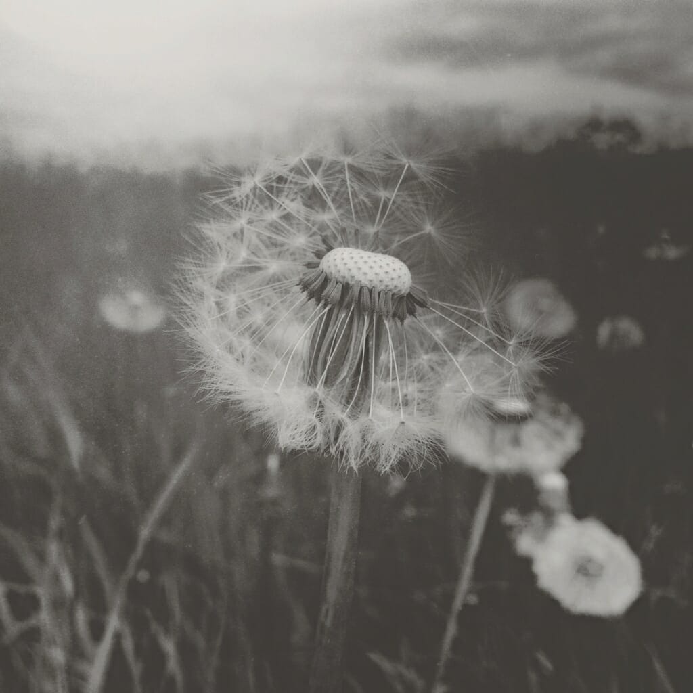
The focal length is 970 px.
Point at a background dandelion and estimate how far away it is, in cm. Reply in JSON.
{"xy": [585, 567], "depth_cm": 31.3}
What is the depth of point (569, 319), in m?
0.31
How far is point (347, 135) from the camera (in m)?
0.31
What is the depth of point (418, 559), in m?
0.32
